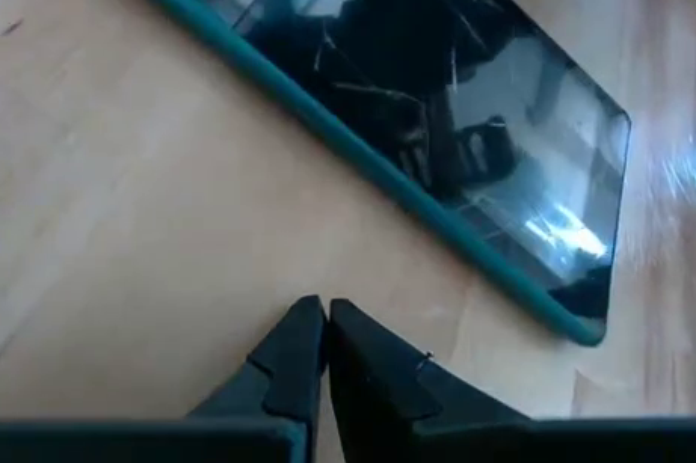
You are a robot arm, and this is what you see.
Measured from the fingertips in the gripper frame, the tablet seen at (428, 131) lies 31mm right, 37mm up and 42mm forward.
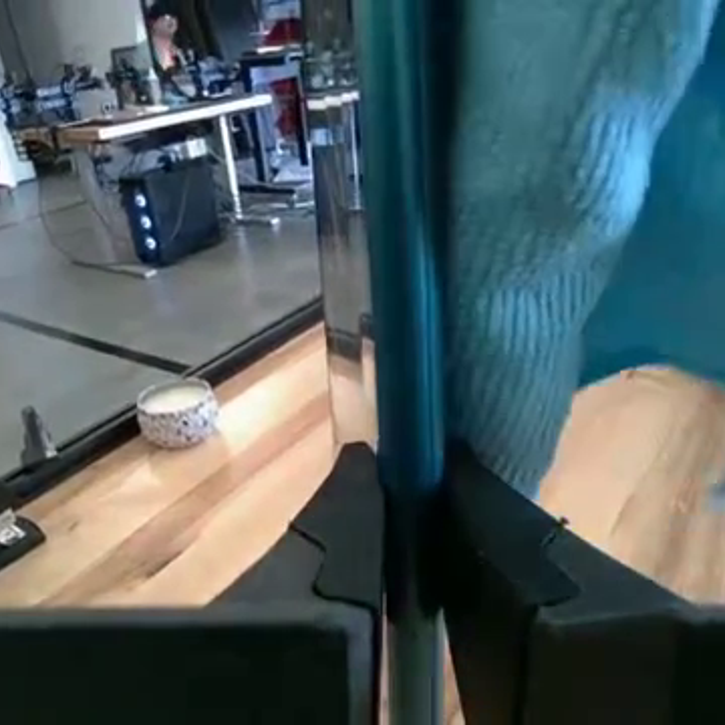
Measured from the fingertips in the gripper frame, the stiff tablet seen at (401, 242) lies 4mm left, 42mm up and 14mm back.
